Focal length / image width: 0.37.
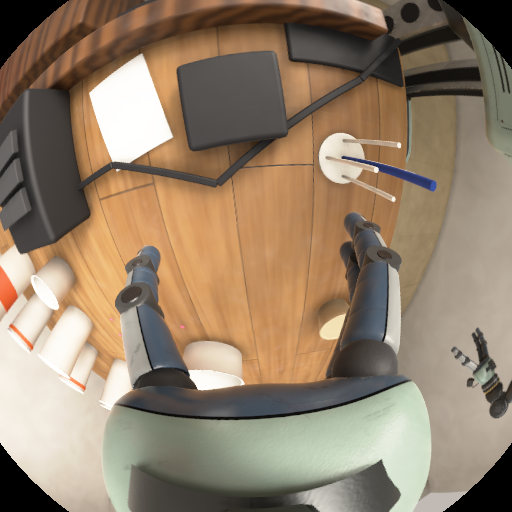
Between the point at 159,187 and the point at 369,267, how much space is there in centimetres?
31.2

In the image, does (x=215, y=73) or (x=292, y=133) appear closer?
(x=215, y=73)

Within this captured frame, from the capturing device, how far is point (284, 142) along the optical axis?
0.249m

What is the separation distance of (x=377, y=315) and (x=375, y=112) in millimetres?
353

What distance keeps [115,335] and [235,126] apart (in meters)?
0.702

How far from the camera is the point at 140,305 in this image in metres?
0.070

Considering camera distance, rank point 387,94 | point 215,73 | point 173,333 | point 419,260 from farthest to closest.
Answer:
point 419,260, point 173,333, point 387,94, point 215,73

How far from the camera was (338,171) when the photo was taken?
26.7 cm

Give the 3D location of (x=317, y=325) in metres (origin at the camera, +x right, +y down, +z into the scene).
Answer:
(0.171, 0.193, 0.489)

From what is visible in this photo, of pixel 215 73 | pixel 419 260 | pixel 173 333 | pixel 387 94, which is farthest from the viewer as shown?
pixel 419 260

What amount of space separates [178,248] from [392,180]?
0.429 meters

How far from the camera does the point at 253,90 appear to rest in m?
0.169

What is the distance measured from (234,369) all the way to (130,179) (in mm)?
505

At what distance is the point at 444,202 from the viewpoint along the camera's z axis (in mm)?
1025

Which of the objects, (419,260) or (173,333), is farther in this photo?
(419,260)

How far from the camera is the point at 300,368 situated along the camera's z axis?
646mm

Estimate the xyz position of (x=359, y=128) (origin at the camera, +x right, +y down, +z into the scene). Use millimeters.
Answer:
(170, -210, 233)

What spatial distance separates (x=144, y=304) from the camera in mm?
71

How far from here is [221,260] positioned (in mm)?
356

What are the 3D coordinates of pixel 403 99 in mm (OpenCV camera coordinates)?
(272, -289, 189)

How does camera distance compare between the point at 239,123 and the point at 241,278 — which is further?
the point at 241,278

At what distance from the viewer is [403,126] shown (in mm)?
220

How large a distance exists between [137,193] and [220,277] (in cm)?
22.6
